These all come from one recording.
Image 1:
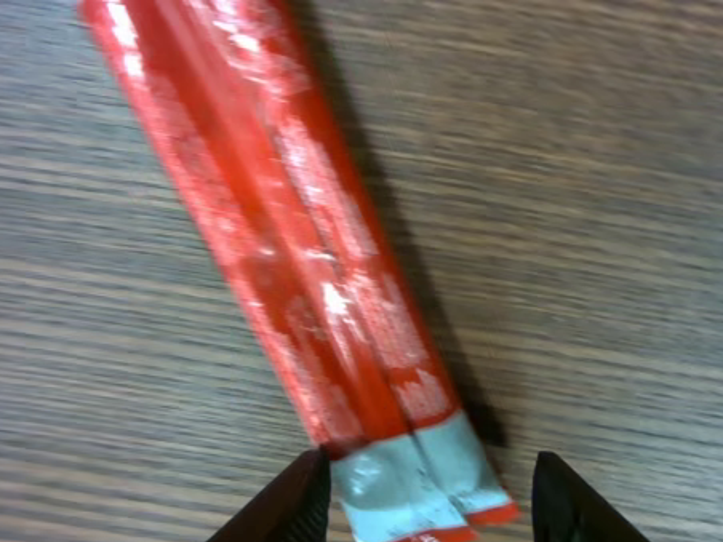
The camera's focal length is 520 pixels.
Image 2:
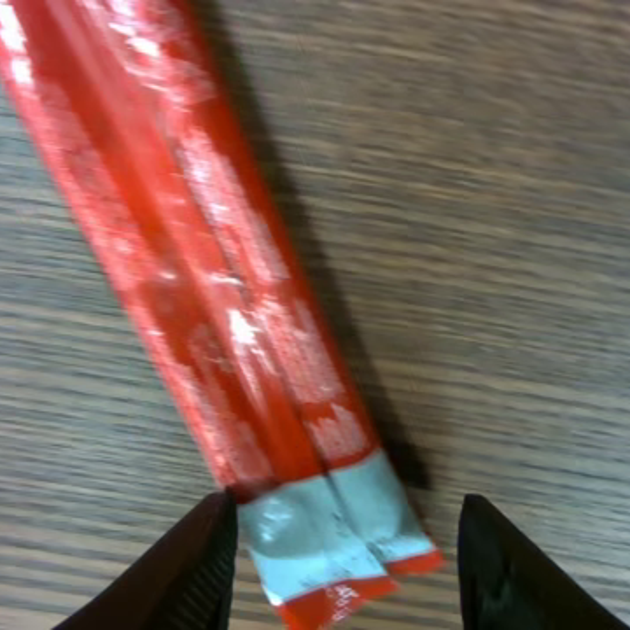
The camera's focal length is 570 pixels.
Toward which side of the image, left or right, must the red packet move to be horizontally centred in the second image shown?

right

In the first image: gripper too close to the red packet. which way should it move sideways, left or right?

right

